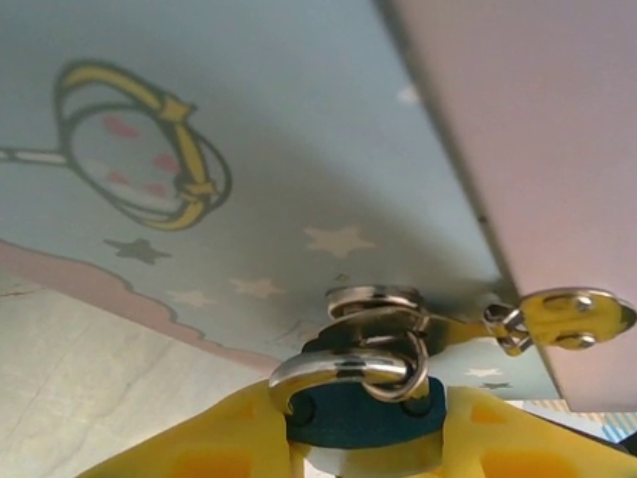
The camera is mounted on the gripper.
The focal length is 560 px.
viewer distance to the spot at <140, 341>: 5.5in
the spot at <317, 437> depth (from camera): 3.0in
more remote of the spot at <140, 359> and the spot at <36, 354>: The spot at <140, 359>
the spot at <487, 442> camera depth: 2.8in
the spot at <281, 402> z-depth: 3.2in
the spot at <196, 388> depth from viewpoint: 6.2in
